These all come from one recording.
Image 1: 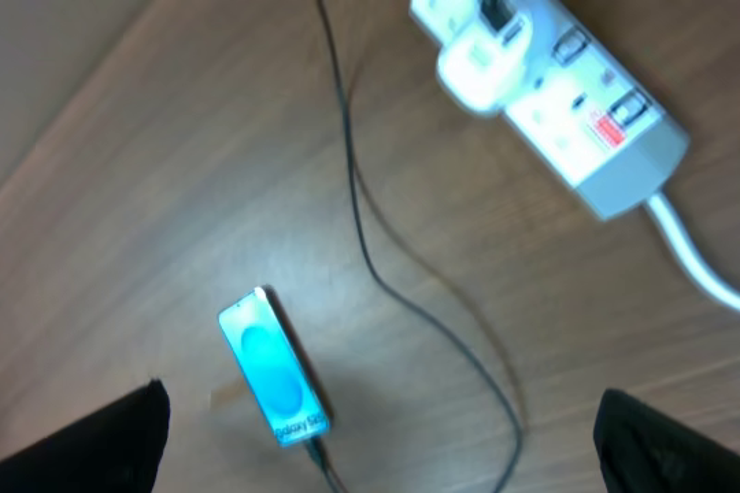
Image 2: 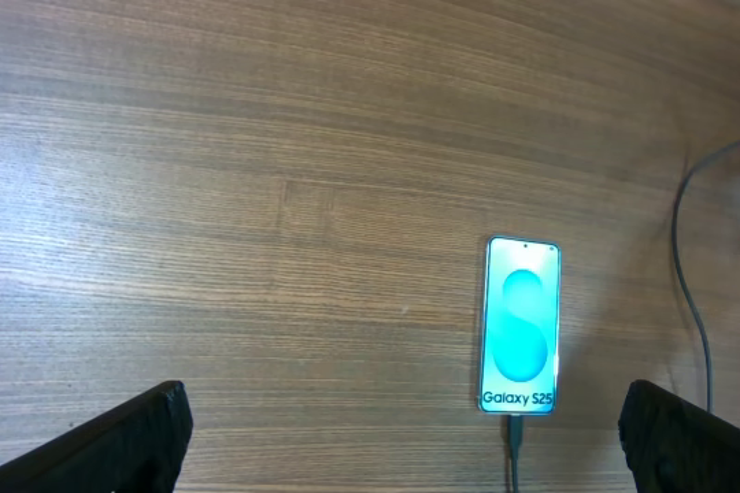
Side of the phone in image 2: right.
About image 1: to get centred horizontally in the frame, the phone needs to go right.
